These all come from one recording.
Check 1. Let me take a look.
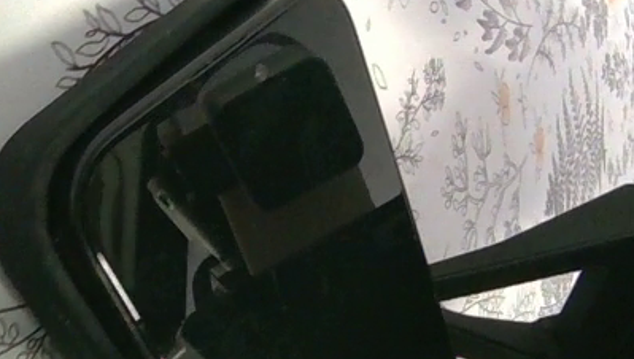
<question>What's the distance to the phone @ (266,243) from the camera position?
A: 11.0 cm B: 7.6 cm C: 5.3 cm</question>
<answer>A</answer>
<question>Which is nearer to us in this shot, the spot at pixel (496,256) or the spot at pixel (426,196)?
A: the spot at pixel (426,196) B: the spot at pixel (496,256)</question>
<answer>B</answer>
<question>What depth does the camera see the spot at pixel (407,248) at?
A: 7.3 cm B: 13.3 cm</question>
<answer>B</answer>
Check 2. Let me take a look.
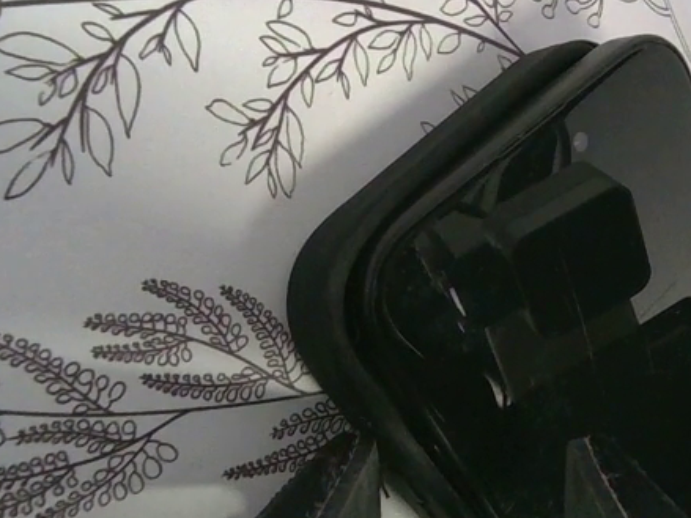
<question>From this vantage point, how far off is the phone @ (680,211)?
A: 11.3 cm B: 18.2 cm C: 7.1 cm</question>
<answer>A</answer>
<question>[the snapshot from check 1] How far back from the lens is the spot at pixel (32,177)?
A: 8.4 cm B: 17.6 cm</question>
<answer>A</answer>
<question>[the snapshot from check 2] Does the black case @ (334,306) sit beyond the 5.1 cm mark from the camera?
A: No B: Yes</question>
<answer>B</answer>
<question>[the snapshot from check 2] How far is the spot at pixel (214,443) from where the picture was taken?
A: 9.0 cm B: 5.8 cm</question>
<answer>A</answer>
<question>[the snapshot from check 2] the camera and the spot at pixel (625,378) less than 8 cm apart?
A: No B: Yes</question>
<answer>A</answer>
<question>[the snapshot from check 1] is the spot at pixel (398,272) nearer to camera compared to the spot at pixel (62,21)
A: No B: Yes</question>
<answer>A</answer>
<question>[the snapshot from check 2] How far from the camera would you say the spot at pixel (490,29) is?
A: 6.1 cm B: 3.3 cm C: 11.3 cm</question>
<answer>C</answer>
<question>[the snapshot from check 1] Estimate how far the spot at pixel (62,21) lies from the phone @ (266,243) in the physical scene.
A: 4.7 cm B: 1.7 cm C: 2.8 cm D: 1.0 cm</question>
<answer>A</answer>
